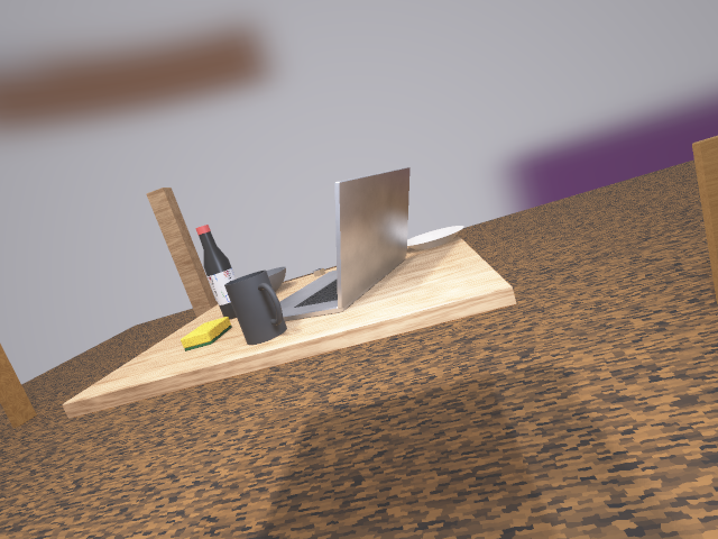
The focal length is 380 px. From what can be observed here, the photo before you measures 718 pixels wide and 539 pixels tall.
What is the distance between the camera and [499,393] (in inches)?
54.43

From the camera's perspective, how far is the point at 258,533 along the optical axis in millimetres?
1098

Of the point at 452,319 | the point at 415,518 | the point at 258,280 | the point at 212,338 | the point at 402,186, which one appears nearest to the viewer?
the point at 452,319

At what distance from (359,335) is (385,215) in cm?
31.1

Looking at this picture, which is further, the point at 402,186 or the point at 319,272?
the point at 319,272

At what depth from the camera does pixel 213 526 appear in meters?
1.186

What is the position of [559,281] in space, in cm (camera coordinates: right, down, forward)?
(117.6, 6.9, 225.8)

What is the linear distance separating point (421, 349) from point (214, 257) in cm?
130.0

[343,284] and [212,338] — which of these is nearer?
[343,284]

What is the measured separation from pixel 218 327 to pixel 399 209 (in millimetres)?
468

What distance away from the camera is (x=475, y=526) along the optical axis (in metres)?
0.910

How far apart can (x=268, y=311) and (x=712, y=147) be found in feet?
5.376

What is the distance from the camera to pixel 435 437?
1.261 metres

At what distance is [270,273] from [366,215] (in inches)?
22.56

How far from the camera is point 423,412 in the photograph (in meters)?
1.416

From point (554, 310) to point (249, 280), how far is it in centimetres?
171.8

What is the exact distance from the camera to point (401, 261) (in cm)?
93.7

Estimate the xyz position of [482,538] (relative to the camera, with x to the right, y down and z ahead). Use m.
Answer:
(0.282, 0.611, 0.874)

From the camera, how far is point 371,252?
0.762m

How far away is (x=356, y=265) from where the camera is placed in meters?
0.703

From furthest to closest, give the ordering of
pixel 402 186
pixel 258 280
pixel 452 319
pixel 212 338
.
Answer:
pixel 402 186 → pixel 212 338 → pixel 258 280 → pixel 452 319

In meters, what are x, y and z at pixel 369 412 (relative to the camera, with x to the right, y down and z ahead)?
(0.042, 0.569, 1.530)

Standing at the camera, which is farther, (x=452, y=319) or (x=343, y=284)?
(x=343, y=284)
